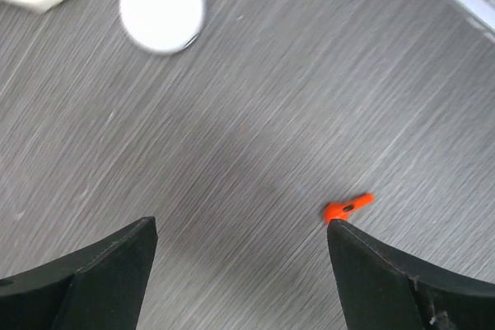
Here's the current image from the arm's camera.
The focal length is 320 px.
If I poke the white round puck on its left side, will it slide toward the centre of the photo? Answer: Yes.
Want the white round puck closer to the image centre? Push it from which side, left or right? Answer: Left.
